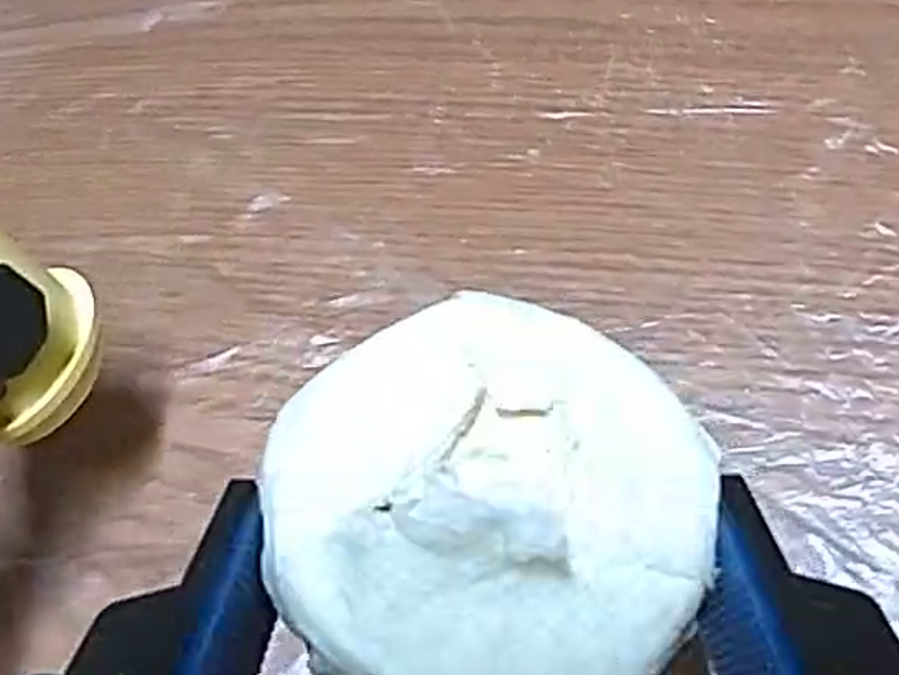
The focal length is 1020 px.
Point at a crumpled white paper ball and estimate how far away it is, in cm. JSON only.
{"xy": [493, 560], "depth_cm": 9.7}
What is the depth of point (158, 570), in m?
0.177
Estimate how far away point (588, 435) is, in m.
0.106
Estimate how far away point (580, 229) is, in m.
0.201
